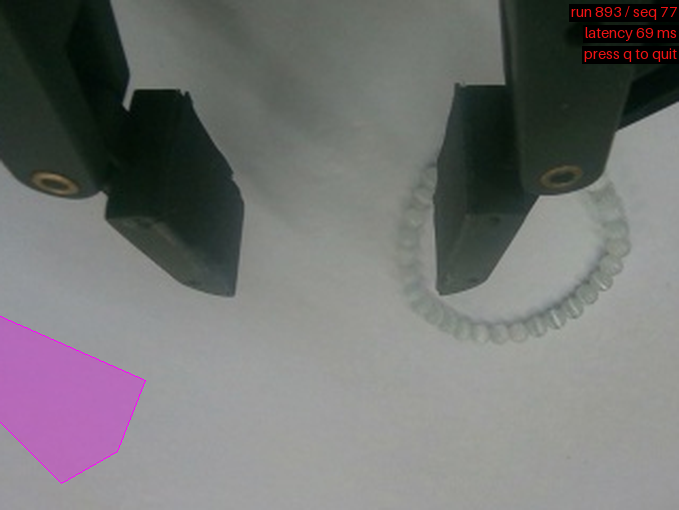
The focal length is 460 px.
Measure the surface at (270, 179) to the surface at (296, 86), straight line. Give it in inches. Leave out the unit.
1
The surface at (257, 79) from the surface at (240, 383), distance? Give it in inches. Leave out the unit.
4
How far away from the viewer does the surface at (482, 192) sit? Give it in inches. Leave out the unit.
3
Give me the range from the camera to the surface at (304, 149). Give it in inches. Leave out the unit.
4
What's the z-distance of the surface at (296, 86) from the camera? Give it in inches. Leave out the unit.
4
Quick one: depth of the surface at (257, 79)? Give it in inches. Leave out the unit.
4
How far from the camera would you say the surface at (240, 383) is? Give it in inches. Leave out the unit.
6
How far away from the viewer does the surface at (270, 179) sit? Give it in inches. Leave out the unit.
5
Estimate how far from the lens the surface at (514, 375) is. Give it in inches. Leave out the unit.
6
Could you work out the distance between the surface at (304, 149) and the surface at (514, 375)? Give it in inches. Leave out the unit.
4
